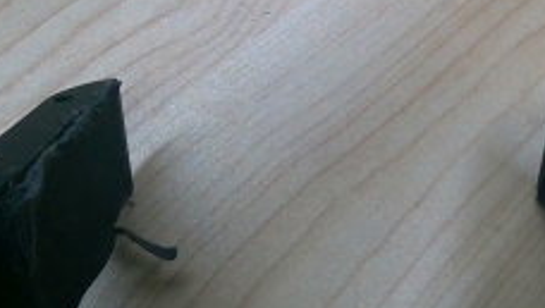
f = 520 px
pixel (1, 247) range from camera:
6 centimeters
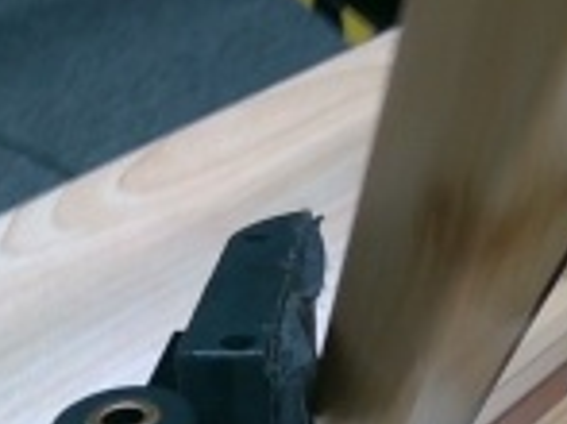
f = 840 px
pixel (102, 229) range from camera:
31 centimeters
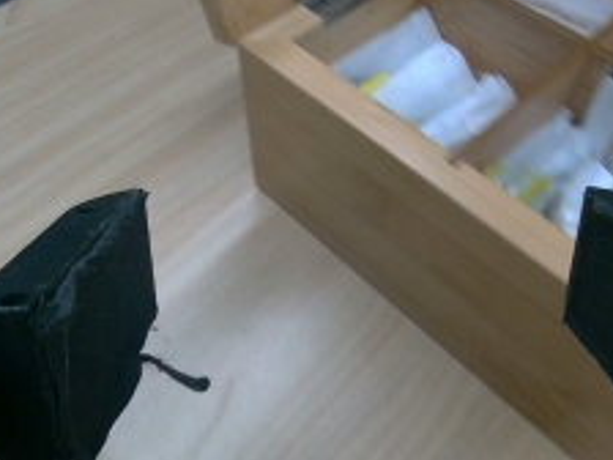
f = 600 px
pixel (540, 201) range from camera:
18 centimeters
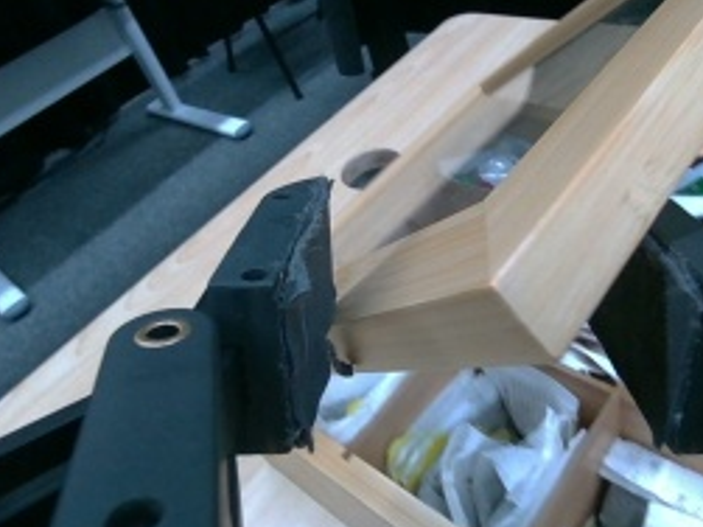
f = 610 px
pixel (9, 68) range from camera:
183 centimeters
